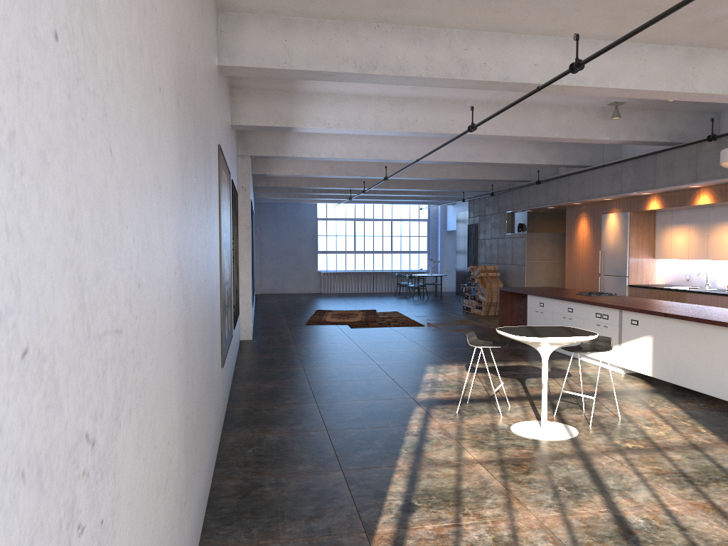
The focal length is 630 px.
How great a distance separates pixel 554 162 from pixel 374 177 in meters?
4.40

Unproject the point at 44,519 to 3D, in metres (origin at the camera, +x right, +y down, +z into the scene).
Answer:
(-0.58, 0.39, 1.06)

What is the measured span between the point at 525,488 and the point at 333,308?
47.0ft

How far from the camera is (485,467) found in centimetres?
495

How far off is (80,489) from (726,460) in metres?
5.20

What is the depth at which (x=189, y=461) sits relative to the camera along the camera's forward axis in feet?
10.6

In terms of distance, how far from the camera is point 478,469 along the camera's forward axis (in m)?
4.90

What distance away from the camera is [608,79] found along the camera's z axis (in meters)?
6.83

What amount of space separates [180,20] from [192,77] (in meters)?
0.53

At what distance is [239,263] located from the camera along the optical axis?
39.0 feet

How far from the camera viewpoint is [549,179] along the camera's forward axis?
551 inches

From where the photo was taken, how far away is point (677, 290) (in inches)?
420

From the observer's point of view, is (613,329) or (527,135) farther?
(527,135)

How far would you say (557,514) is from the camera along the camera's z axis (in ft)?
13.3

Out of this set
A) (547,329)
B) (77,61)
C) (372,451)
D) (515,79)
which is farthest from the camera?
(515,79)

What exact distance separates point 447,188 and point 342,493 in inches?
583

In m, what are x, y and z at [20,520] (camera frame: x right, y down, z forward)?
(-0.56, 0.35, 0.95)

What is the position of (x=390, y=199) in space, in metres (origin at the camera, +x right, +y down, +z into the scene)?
(-0.01, -3.05, 21.99)

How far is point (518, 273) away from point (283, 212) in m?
11.8

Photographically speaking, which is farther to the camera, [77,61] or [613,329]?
[613,329]

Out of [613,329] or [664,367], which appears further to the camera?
[613,329]

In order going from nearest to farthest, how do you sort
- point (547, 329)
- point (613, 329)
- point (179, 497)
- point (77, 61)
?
point (77, 61) → point (179, 497) → point (547, 329) → point (613, 329)

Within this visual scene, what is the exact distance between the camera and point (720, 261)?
10776 millimetres
